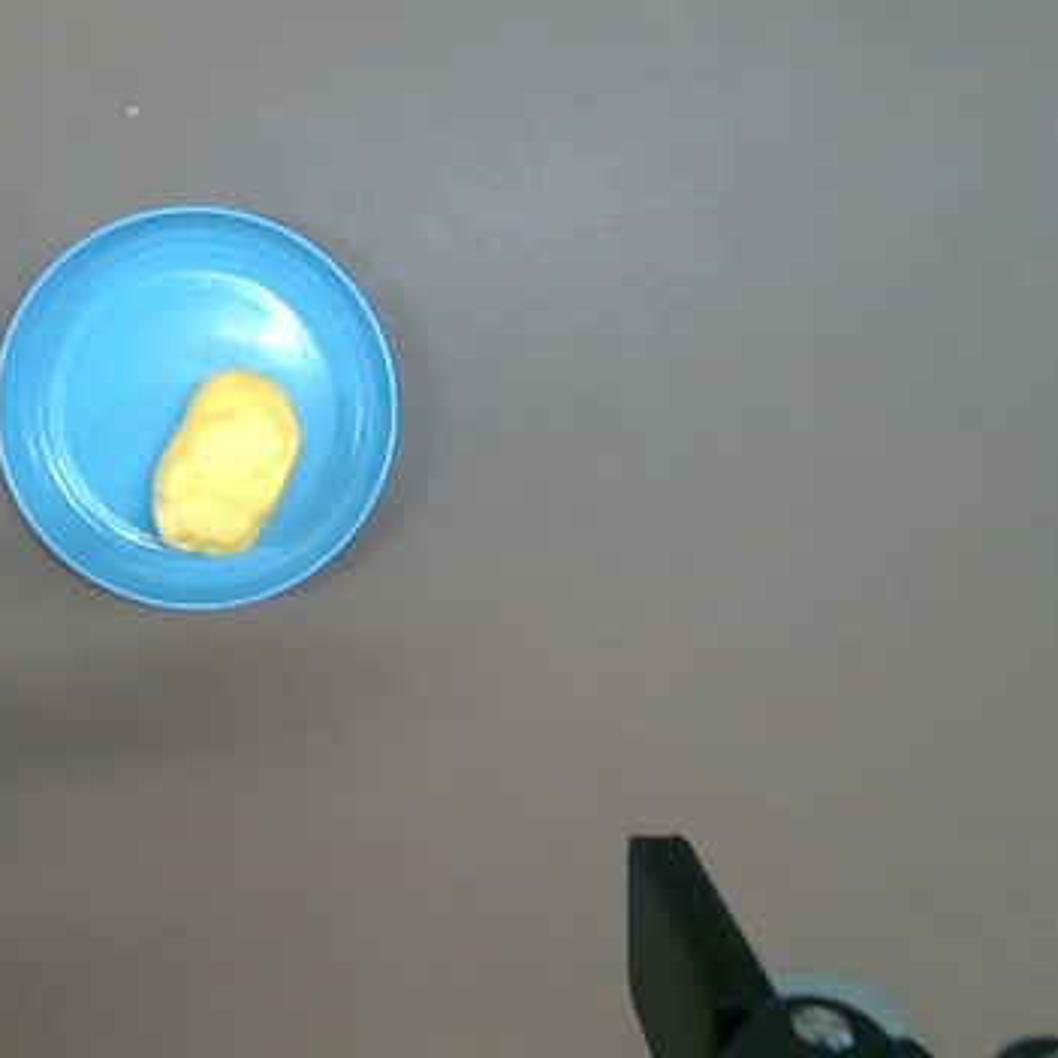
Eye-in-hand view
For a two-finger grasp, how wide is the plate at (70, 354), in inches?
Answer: Something like 7.8 inches.
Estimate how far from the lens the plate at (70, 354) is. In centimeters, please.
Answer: It's roughly 58.1 centimeters from the lens.
